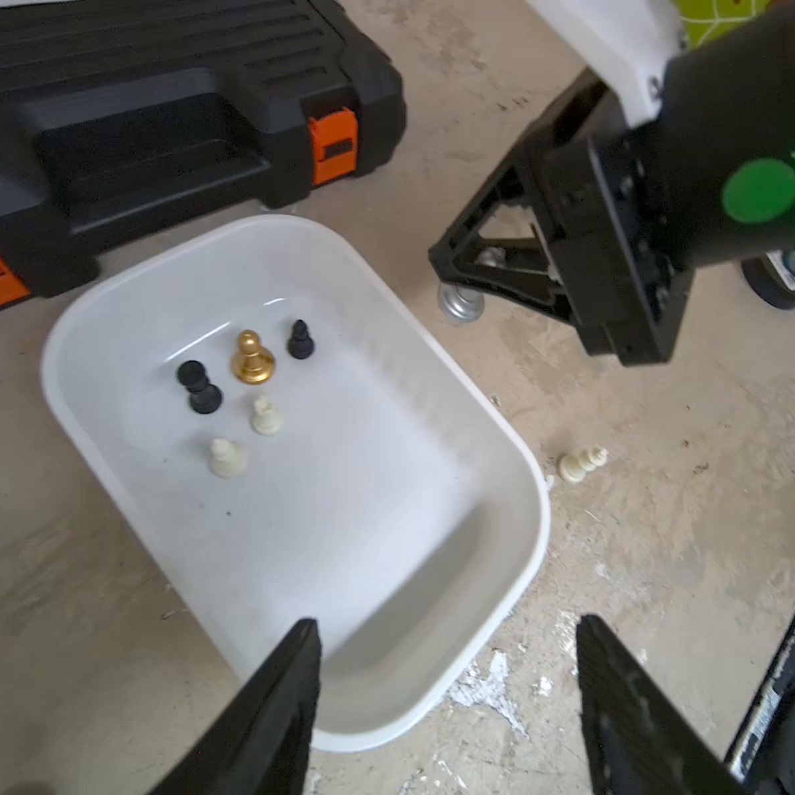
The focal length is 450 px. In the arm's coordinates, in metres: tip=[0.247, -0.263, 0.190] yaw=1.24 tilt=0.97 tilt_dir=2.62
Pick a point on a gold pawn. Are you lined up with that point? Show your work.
Gold pawn: pixel (254, 360)
Spot straight below the gripper: (373, 638)
Offset right in the picture: about -0.085 m
Offset up in the picture: about 0.144 m
Picture right, in the arm's axes = (cos(yaw), sin(yaw)) = (cos(1.24), sin(1.24)) = (0.325, 0.946)
Picture up, in the arm's axes = (-sin(yaw), cos(yaw)) = (-0.946, 0.325)
Move = offset right * picture right + offset up * picture up = -0.085 * (0.325, 0.946) + 0.144 * (-0.946, 0.325) = (-0.164, -0.034) m
Target = tip + move = (0.247, -0.263) + (-0.164, -0.034) = (0.083, -0.297) m
Length of the move = sqrt((-0.164)^2 + (-0.034)^2) = 0.167 m
Lined up (within 0.02 m)? 0.167 >= 0.02, so no
